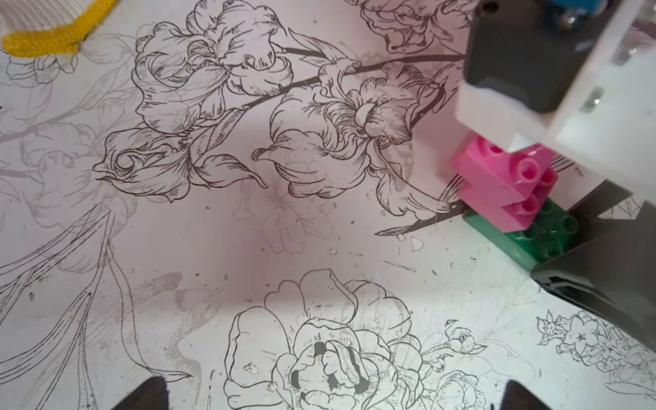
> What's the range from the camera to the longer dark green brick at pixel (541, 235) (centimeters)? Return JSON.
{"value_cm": 16.8}
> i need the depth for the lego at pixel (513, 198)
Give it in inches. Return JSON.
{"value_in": 5.6}
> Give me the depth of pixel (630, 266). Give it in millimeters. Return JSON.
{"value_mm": 100}
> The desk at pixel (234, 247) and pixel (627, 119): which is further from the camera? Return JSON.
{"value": "desk at pixel (234, 247)"}
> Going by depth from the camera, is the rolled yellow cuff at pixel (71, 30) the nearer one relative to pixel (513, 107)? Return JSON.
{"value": false}
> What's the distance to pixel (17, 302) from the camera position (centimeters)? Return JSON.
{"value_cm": 17.4}
